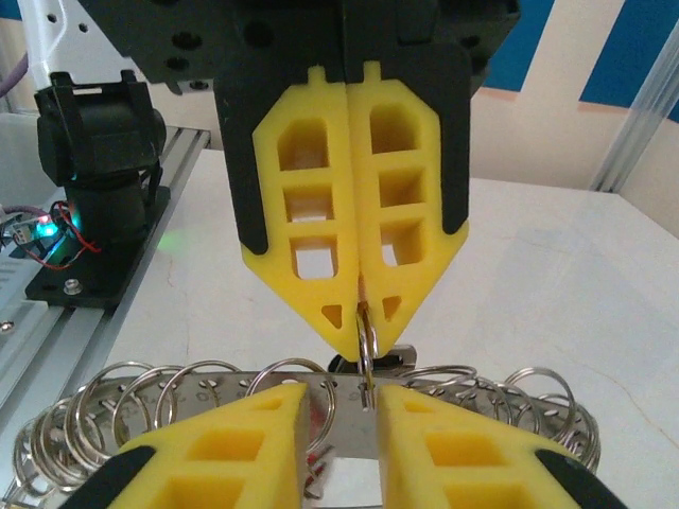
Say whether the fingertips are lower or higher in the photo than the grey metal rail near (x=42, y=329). lower
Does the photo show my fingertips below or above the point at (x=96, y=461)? above
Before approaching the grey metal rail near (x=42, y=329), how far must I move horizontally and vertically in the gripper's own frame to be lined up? left: 8.8 inches, down: 4.6 inches
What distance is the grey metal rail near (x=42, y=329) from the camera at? around 12.1 inches
